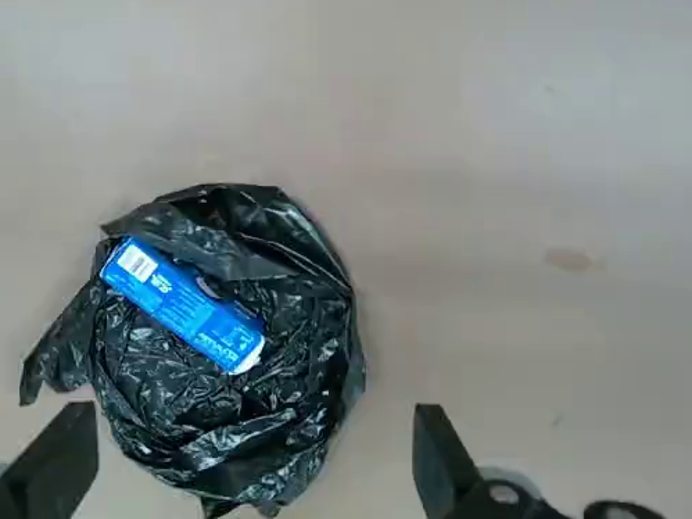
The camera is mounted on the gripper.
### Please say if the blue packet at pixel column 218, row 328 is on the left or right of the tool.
left

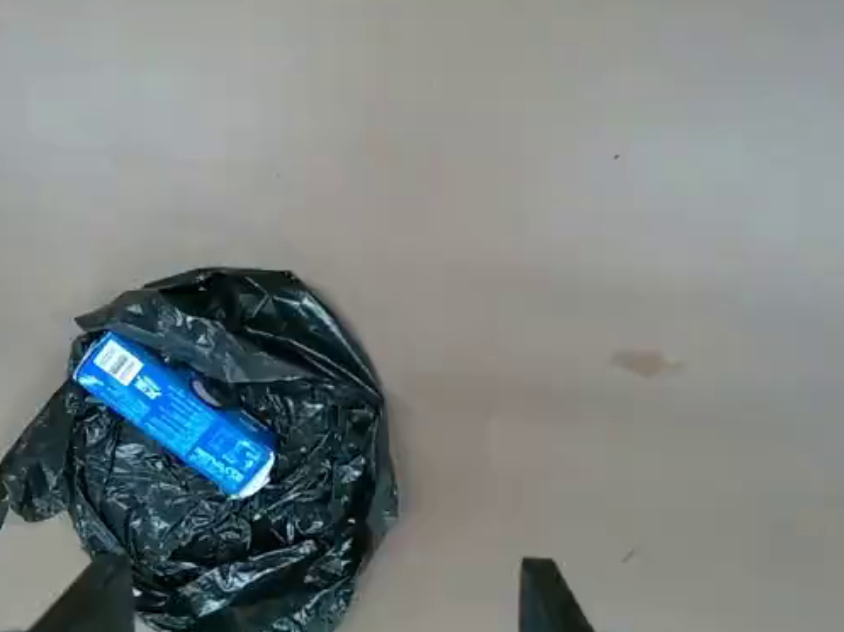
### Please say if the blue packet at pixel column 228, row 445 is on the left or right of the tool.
left

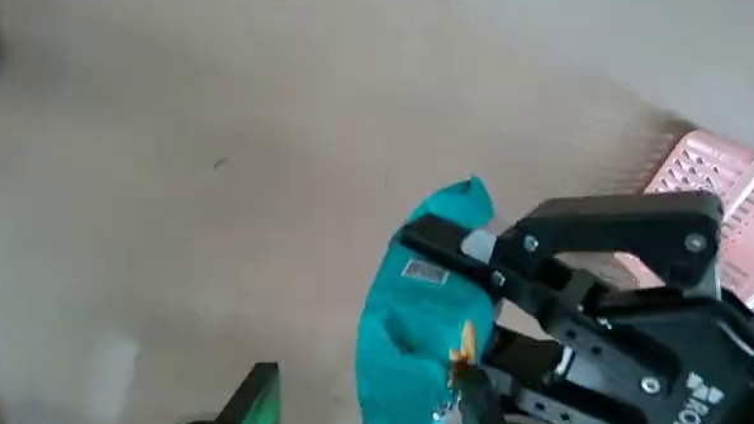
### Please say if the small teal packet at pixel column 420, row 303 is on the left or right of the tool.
right

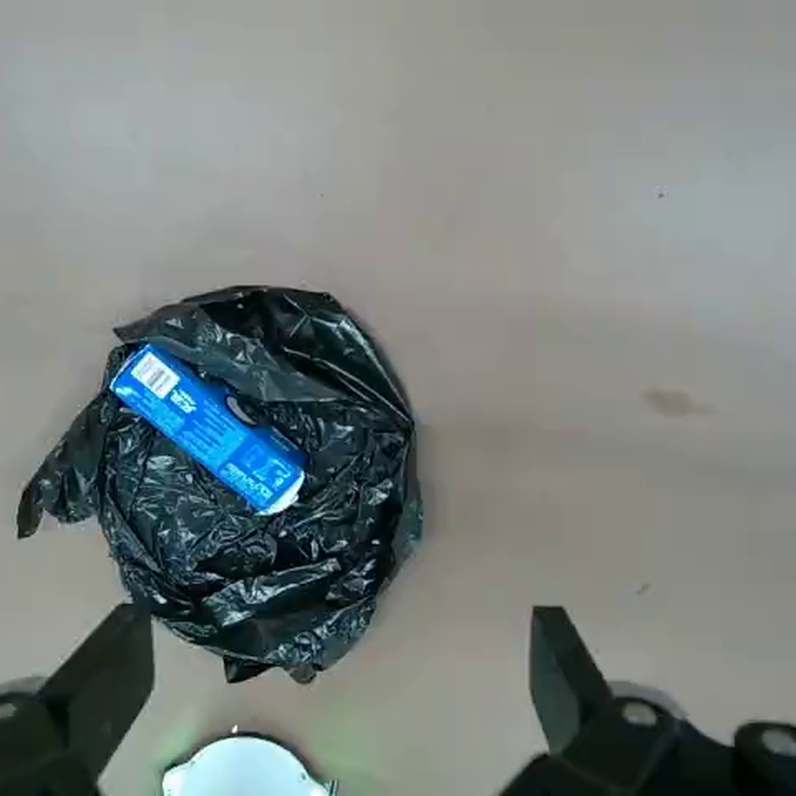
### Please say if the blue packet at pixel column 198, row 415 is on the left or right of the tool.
left

